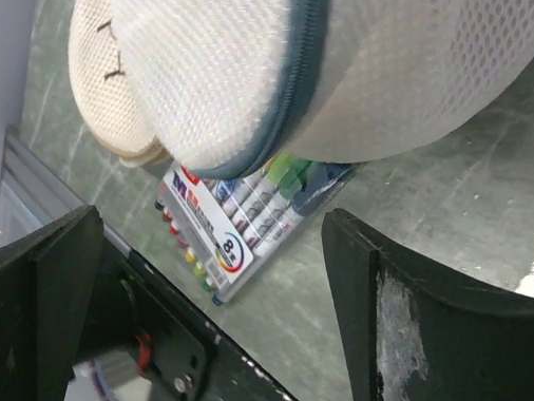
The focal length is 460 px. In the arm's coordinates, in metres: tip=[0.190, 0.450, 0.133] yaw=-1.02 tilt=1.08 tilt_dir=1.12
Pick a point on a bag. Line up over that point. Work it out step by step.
Bag: at (324, 31)
Where the gripper would land: (382, 195)
Offset right in the picture ≈ 0.049 m, ignoring height (the point only appears left of the landing spot because of the viewpoint)
Offset up in the picture ≈ 0.051 m
Picture right, in the arm's axes = (cos(yaw), sin(yaw)) = (cos(-1.02), sin(-1.02)) = (0.523, -0.852)
Picture up, in the arm's axes = (-sin(yaw), cos(yaw)) = (0.852, 0.523)
Move = offset right × picture right + offset up × picture up = 0.049 × (0.523, -0.852) + 0.051 × (0.852, 0.523) = (0.069, -0.015) m
New position = tip + move = (0.190, 0.450) + (0.069, -0.015) = (0.259, 0.435) m
Distance to move = √(0.069² + (-0.015)²) = 0.071 m
Lined up to begin with (within 0.02 m)? 0.071 ≥ 0.02, so no
